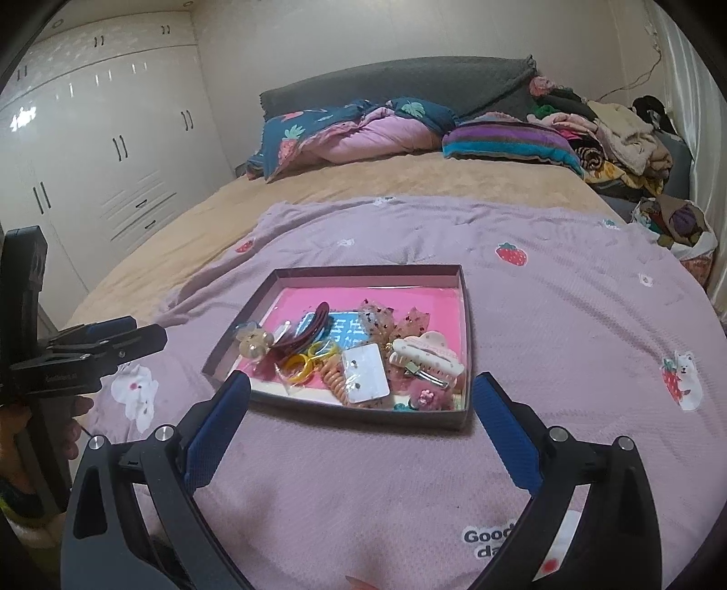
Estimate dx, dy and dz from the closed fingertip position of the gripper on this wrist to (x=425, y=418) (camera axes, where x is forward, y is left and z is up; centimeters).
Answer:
(9.7, -5.6, -6.9)

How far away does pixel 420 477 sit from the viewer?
0.20 metres

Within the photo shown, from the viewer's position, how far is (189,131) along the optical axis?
1.94 m

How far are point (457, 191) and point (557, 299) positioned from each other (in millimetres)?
488

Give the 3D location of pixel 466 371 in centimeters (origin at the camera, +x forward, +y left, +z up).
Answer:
(25.2, -10.3, -7.1)

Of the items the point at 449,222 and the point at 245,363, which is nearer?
the point at 245,363

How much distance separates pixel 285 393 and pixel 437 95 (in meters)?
2.02

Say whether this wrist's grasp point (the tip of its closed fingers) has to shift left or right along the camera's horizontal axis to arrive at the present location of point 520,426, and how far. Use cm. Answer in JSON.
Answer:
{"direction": "right", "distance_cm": 4.9}

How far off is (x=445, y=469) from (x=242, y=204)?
118.6cm

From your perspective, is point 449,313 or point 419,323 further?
point 449,313

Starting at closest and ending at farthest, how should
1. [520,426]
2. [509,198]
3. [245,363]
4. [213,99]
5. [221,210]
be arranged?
[520,426]
[245,363]
[509,198]
[221,210]
[213,99]

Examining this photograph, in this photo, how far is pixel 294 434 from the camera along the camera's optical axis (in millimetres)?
260

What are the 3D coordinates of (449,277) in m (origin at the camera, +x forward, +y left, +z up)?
(0.389, -0.127, 0.030)

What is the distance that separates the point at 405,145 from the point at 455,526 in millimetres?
1360

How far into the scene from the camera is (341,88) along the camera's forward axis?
1667 millimetres

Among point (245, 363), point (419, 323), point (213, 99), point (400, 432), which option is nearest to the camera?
point (400, 432)

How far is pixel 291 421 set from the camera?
273 millimetres

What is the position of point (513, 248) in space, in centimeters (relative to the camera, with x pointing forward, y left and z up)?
(43.8, -27.0, 8.9)

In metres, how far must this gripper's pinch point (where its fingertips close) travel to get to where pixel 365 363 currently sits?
0.16

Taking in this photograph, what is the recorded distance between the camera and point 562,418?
20.3cm

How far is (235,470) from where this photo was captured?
0.755 ft

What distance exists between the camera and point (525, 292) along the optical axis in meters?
0.35

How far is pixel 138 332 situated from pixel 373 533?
0.23 meters

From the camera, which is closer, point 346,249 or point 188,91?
point 346,249

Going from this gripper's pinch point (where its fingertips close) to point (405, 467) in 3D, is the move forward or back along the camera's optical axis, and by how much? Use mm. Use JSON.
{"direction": "forward", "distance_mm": 85}

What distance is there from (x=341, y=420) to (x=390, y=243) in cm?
34.5

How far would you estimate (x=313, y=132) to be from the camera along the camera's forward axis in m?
1.14
